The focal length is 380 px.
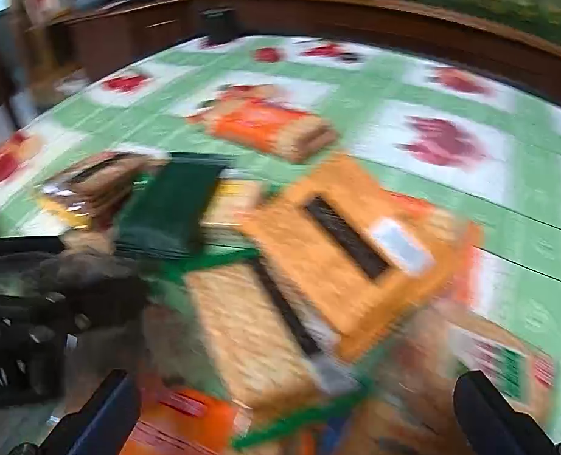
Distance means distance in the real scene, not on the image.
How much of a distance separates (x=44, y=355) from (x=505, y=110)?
0.472m

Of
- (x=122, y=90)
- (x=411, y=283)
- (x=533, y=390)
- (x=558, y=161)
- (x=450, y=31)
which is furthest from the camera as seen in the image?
(x=450, y=31)

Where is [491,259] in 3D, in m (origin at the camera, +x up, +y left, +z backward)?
(-0.018, -0.135, -0.213)

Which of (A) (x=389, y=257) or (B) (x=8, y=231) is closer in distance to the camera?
(A) (x=389, y=257)

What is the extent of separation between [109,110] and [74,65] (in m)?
1.854

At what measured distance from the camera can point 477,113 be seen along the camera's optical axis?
1.180 ft

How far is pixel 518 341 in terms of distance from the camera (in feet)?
0.488

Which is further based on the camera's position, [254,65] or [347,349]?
[254,65]

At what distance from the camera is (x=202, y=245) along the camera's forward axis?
20.8 centimetres

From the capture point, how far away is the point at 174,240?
196 mm

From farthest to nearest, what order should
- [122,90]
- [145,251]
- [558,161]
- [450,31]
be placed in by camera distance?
1. [450,31]
2. [122,90]
3. [558,161]
4. [145,251]

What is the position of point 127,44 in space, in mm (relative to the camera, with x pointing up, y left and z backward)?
(730, 599, -1259)

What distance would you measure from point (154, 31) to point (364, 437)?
1.511m

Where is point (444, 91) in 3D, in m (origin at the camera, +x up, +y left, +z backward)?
(0.167, -0.192, -0.398)

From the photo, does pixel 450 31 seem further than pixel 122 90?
Yes

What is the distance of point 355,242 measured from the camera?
7.05 inches

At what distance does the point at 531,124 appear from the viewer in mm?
353

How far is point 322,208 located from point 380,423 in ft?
0.355

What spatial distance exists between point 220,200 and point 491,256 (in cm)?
17.5

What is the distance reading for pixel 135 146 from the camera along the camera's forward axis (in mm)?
325

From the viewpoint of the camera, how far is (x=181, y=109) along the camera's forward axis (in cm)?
37.4

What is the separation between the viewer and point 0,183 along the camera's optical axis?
1.020ft

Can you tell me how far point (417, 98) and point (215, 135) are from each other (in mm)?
224
